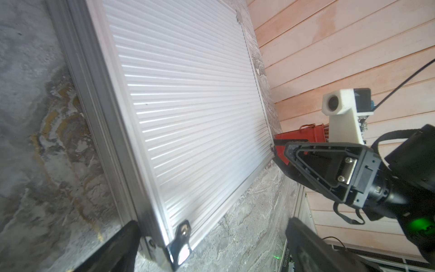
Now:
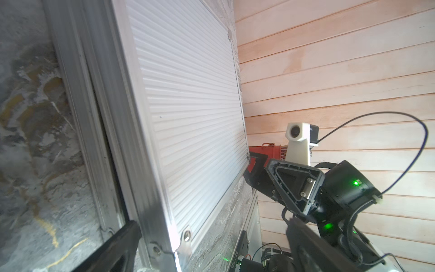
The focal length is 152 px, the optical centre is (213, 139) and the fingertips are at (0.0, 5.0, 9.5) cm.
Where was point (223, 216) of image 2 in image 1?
[266, 210]
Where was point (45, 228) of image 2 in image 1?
[90, 225]
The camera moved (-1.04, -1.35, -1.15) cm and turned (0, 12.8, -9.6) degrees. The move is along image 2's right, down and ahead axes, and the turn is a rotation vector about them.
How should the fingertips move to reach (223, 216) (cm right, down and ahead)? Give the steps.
Same point in image 1: (266, 210)
Lens distortion: small
With the camera's turn undone = (266, 210) rotated by (0, -12.8, 9.6) degrees = (218, 212)
Parallax in x = 218 - 223 = -5 px, too small to triangulate
Depth: about 34.0 cm
Right of the camera: about 2.3 cm
Down from the camera: about 16.2 cm
From the fingertips = (right, down, depth) - fingertips = (2.3, 16.2, 34.0) - (0.0, 5.0, 9.5) = (2.3, 11.2, 24.5) cm
Would the fingertips close on that exact spot? no
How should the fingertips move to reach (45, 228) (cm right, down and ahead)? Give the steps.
Same point in image 1: (90, 225)
Lens distortion: small
With the camera's turn undone = (90, 225) rotated by (0, -12.8, 9.6) degrees = (2, 217)
Parallax in x = 2 - 45 = -43 px
Pixels from centre = 2 - 213 = -211 px
Depth = (focal length * move right - pixels from centre * move ahead) / parallax = (152 * (-1.04) - (-211) * (-1.15)) / (-43) = (-158.08 - 242.65) / (-43) = -400.73 / (-43) = 9.3 cm
Right of the camera: about -10.4 cm
Down from the camera: about 5.2 cm
From the fingertips = (right, down, depth) - fingertips = (-10.4, 5.2, 9.3) - (0.0, 5.0, 9.5) = (-10.4, 0.2, -0.2) cm
Would the fingertips close on that exact spot? no
